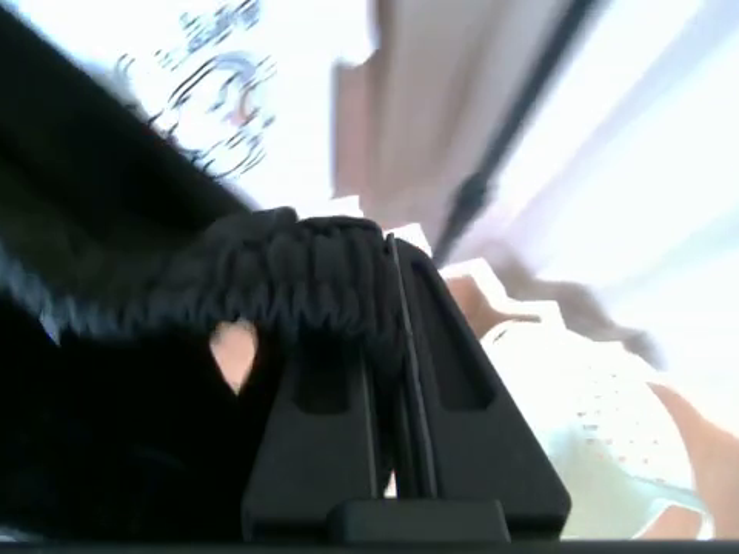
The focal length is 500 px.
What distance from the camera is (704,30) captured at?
0.503 metres

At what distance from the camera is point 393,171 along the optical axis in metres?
0.959

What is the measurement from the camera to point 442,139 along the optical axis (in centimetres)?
92.4

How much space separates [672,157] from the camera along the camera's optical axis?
661mm

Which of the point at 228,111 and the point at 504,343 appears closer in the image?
the point at 228,111

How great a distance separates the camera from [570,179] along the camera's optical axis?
82.7 cm

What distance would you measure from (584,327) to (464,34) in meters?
0.798

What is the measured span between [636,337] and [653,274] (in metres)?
0.287

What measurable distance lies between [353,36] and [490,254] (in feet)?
2.326

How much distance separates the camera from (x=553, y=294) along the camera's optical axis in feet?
3.834

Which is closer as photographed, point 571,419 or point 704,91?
point 704,91

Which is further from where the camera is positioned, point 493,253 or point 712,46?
point 493,253

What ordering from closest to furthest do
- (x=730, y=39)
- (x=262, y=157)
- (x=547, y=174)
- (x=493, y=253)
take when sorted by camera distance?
(x=730, y=39), (x=262, y=157), (x=547, y=174), (x=493, y=253)

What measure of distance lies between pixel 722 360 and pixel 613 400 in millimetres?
230

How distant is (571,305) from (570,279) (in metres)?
0.122

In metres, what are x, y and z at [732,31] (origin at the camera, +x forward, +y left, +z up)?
(0.491, -0.342, 0.233)

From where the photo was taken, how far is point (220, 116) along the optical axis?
1.921 feet

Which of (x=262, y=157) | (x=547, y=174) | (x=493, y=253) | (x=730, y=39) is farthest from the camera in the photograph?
(x=493, y=253)

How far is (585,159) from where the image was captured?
76.5 centimetres

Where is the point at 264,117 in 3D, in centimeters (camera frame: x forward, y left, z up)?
(62.5, 13.5, 20.3)

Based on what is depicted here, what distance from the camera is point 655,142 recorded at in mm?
654

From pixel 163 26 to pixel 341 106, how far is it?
11.17 inches

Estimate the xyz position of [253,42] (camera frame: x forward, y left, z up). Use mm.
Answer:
(522, 124, 251)
